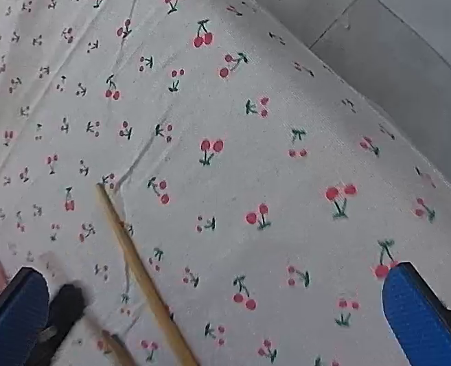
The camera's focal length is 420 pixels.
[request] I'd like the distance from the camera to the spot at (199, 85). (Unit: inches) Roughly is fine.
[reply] That's 9 in.
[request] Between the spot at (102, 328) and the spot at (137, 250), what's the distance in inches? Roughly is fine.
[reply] ~3 in
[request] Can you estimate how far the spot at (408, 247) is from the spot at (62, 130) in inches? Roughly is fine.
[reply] Estimated: 10 in.
